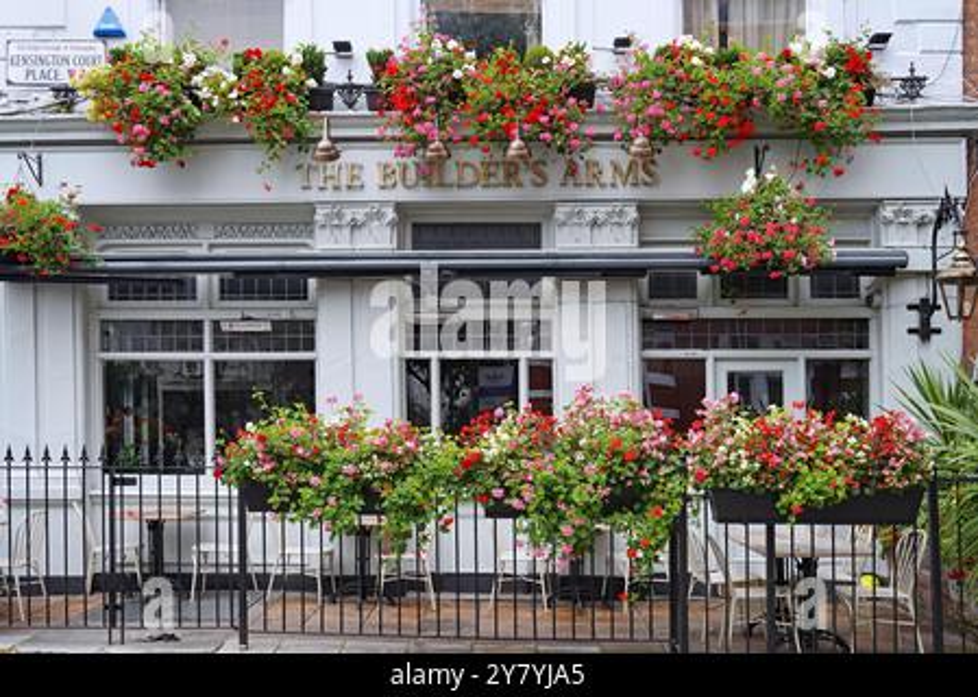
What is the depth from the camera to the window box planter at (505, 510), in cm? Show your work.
Edges: (483, 509), (521, 511)
Real size parallel to the image plane ~ 27.6 cm
Size in pixels = sqrt((521 - 483)**2 + (511 - 509)**2) = 38 px
Focal length ~ 1150 px
Depth = focal length * real size / size in pixels = 1150 * 27.6 / 38 = 835.3 cm
